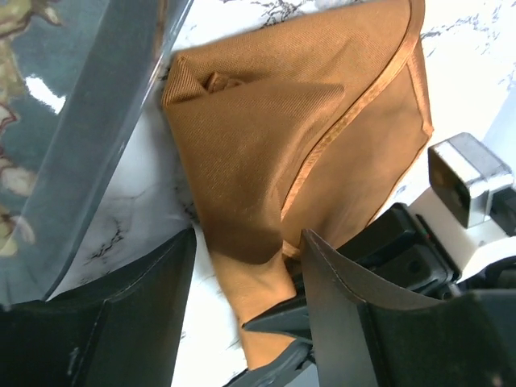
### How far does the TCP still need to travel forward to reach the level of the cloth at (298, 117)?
0.9 cm

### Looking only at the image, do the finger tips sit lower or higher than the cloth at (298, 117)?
lower

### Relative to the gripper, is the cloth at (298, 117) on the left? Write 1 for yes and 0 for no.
0

